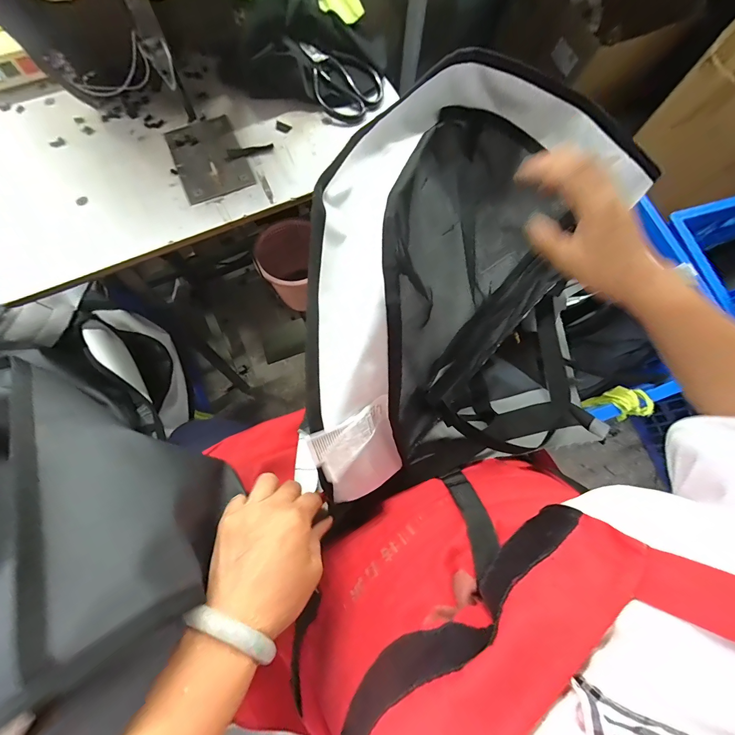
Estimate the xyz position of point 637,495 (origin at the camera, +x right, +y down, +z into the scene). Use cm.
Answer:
(22.0, 10.5, 27.6)

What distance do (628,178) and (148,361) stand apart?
2.455 feet

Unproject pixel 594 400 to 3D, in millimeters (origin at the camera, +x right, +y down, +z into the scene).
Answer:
(486, 70, 727)

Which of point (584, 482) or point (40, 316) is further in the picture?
point (584, 482)

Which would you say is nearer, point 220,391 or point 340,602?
point 340,602

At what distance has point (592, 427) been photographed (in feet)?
1.469

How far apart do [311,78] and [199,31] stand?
0.213 meters

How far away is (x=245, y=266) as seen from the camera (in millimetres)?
1162

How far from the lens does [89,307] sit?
1.998 ft

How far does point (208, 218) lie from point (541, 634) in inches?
21.21

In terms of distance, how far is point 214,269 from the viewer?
115.9cm

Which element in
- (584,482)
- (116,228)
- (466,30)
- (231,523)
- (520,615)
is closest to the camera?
(520,615)

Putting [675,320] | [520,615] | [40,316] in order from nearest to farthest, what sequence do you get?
[520,615] < [675,320] < [40,316]

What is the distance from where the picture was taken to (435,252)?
1.302 ft

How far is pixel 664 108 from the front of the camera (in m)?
1.200

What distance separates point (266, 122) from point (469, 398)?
49.9 cm

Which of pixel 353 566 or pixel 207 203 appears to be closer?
pixel 353 566

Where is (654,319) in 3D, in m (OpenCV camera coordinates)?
(0.267, -0.044, 0.316)

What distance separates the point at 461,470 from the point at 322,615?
200 millimetres

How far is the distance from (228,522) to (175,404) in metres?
0.445

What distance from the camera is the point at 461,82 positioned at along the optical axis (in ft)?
1.166

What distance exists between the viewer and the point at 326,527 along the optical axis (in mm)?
329

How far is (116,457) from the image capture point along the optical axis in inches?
10.05
